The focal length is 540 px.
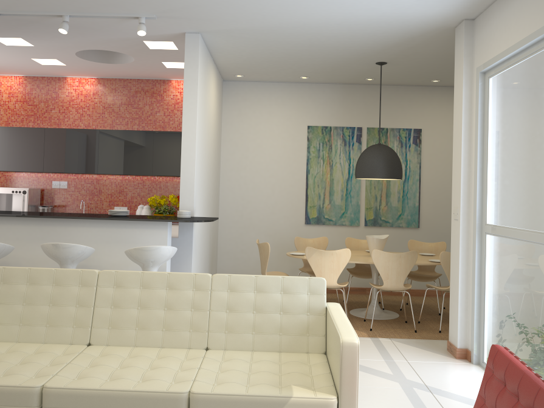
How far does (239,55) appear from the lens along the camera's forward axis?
665 cm

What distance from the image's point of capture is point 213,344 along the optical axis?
3597 mm

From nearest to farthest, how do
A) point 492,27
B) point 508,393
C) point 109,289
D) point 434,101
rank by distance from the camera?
point 508,393 < point 109,289 < point 492,27 < point 434,101

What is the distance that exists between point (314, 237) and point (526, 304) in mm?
4337

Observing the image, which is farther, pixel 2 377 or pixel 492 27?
pixel 492 27

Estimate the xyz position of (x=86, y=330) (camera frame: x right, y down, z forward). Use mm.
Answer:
(-1236, 841, 3621)

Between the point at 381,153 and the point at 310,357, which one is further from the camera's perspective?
the point at 381,153

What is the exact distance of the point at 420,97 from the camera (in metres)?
8.16

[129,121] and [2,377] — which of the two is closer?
[2,377]

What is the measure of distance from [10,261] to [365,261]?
3778 mm

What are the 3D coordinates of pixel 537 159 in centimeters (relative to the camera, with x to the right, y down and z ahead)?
(193, -33, 391)

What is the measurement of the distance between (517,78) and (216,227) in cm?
484

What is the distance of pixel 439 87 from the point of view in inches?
321

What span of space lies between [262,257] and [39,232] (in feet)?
8.50

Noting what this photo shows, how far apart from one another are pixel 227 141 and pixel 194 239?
273cm

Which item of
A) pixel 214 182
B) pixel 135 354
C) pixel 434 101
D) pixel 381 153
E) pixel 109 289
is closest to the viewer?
pixel 135 354

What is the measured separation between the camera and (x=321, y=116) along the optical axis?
818 centimetres

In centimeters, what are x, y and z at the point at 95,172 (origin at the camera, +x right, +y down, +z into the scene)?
(-260, -46, 789)

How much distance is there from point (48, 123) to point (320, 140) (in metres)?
4.20

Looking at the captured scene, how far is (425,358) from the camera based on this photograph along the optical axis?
509 centimetres

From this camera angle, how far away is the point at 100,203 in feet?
27.1

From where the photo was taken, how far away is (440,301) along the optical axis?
7849 mm

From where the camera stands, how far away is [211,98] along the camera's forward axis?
6889 mm
